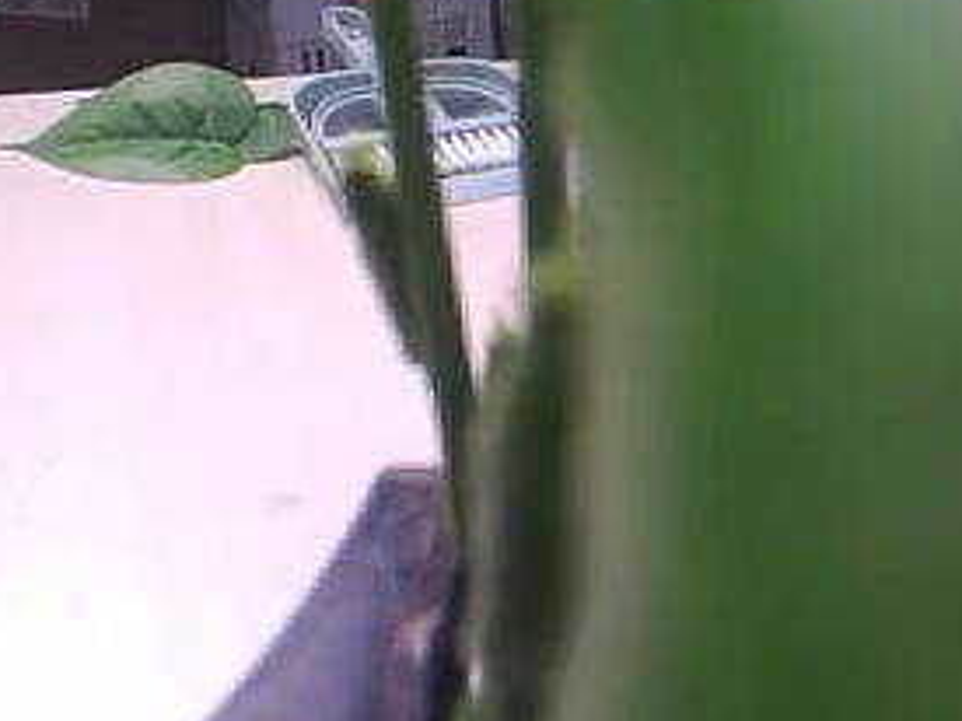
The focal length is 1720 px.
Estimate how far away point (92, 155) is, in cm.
71.0
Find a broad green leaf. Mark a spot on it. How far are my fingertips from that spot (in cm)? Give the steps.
Where the fingertips would meet: at (525, 585), depth ≈ 12.0 cm
Broad green leaf: at (176, 120), depth ≈ 73.2 cm
Forward = object depth − fingertip depth = 73.2 − 12.0 = 61.2 cm
Right of the fingertips ≈ -15.1 cm
Down from the fingertips ≈ -3.4 cm
Total distance = √(forward² + right² + down²) = √(61.2² + (-15.1)² + (-3.4)²) = 63.1 cm
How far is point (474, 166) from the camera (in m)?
0.67
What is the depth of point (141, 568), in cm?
43.7
